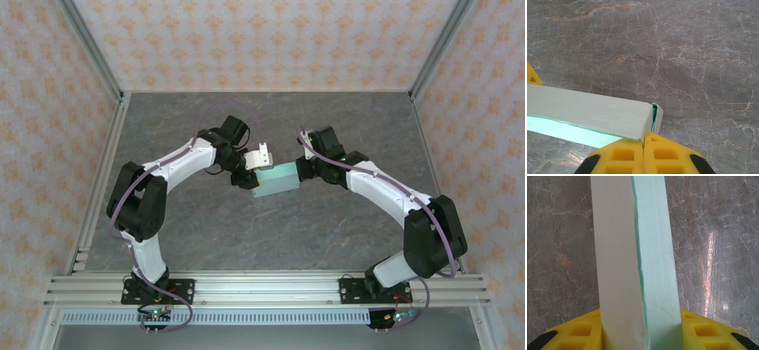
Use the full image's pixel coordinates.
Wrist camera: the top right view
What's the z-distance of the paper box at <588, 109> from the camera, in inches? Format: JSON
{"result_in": 3.9}
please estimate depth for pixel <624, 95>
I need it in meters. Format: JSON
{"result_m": 0.220}
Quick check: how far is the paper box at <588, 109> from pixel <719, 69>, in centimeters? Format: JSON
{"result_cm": 18.6}
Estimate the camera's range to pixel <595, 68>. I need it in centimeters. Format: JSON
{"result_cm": 23.7}
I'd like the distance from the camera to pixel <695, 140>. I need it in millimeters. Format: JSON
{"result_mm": 191}
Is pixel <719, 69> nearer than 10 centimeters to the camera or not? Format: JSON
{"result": false}
